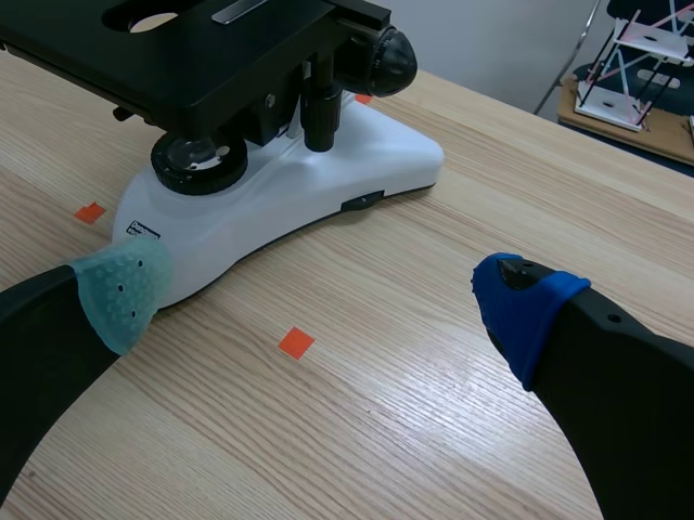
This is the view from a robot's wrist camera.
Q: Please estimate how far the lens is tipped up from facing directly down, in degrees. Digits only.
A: 35
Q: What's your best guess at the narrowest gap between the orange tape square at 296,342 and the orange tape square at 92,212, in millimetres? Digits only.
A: 196
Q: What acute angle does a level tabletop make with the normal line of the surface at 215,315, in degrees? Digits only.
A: 90
